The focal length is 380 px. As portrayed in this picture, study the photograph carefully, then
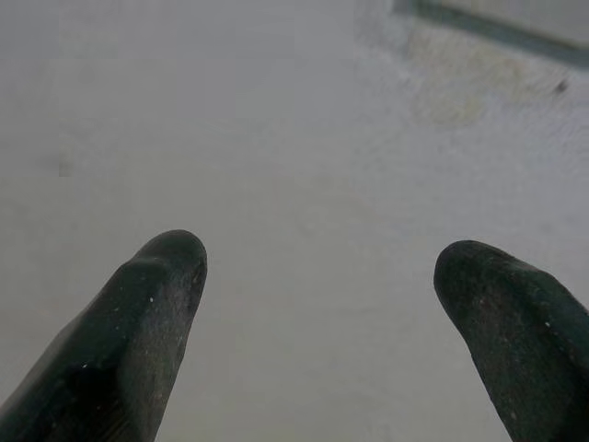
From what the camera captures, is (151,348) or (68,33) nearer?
(151,348)

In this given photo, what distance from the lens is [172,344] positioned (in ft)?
0.26

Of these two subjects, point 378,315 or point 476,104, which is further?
point 378,315

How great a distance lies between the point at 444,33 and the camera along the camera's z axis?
0.19 metres

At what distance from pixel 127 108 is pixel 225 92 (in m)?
0.07

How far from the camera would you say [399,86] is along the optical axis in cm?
20.4

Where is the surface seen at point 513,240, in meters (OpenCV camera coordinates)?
(0.136, 0.013, 0.236)

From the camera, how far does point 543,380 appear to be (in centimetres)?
6.3

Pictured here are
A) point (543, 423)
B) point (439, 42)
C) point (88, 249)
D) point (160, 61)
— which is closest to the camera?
point (543, 423)

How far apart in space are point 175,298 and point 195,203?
195 mm

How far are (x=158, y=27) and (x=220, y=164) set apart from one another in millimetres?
86

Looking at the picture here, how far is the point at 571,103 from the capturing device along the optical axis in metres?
0.19

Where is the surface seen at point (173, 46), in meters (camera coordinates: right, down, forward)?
(-0.073, -0.101, 0.214)

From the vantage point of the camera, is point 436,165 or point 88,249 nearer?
point 436,165

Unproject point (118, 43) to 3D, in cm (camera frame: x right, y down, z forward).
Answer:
(-10.7, -10.5, 21.9)

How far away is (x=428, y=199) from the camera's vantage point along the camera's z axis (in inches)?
9.18

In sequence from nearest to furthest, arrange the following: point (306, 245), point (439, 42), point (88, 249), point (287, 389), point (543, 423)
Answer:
point (543, 423) → point (439, 42) → point (306, 245) → point (88, 249) → point (287, 389)

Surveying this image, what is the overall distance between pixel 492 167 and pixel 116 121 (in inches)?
9.36

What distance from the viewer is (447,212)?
0.23 m

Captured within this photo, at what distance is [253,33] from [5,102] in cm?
18.3

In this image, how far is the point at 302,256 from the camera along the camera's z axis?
27.2cm

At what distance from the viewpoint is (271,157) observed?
0.24m

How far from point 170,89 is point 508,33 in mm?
187
